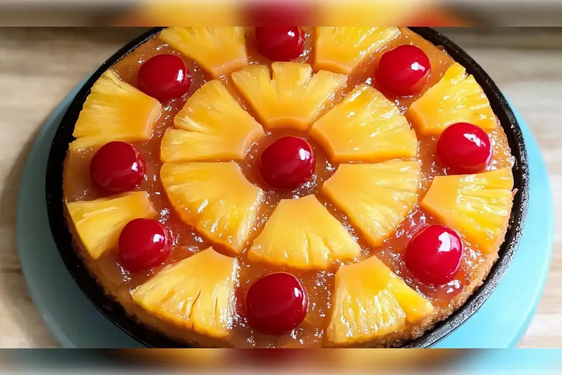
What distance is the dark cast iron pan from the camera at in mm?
375mm

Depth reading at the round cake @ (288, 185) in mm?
402mm

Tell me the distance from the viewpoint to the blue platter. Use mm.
418mm

